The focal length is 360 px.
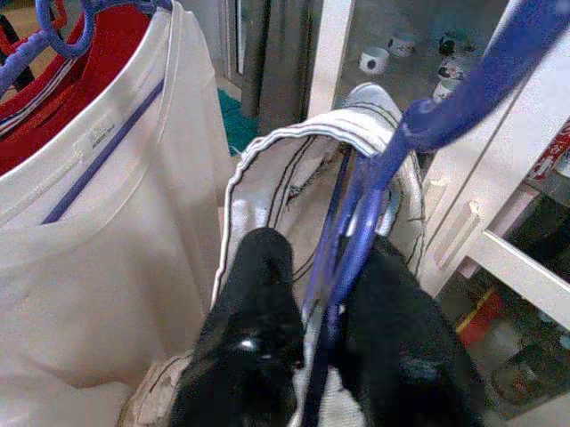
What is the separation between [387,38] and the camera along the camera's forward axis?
72.1 cm

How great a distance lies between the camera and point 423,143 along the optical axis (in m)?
0.062

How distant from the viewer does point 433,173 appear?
605 millimetres

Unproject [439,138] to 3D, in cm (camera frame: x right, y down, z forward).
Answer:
(2.6, -1.2, 6.0)

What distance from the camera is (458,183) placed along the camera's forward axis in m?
0.577

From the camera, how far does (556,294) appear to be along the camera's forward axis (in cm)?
53.2

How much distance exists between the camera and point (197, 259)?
419mm

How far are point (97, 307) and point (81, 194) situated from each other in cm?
8.6

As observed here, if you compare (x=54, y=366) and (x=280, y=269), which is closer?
(x=280, y=269)

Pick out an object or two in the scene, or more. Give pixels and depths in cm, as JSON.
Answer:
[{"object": "white t-shirt", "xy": [93, 135], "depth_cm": 24.7}]

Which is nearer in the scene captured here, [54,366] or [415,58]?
[54,366]

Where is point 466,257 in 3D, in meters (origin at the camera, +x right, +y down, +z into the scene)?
(0.319, 0.083, 0.639)

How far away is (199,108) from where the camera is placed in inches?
14.59

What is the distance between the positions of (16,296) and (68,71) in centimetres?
21.0

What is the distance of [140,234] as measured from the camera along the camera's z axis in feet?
0.991

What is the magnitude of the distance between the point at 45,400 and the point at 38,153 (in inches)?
5.99

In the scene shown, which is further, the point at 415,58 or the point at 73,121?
the point at 415,58

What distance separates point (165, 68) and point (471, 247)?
542mm
